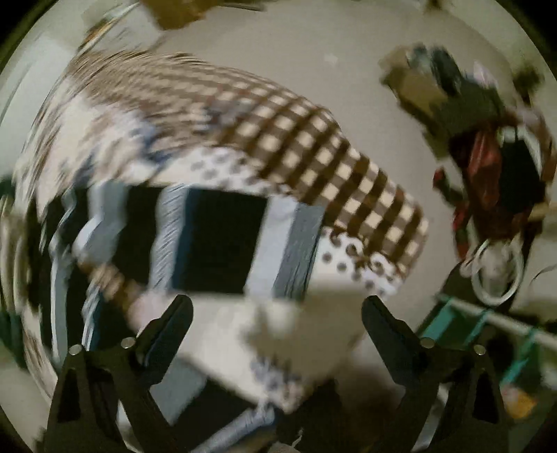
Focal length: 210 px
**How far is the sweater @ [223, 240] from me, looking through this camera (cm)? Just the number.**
15.6

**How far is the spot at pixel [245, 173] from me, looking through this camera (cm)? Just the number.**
16.2

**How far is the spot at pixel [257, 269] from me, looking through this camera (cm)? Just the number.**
15.2

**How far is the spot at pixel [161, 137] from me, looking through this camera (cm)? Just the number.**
17.9

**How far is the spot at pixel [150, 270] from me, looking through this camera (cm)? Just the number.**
15.8

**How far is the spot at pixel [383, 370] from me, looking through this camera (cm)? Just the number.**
13.9

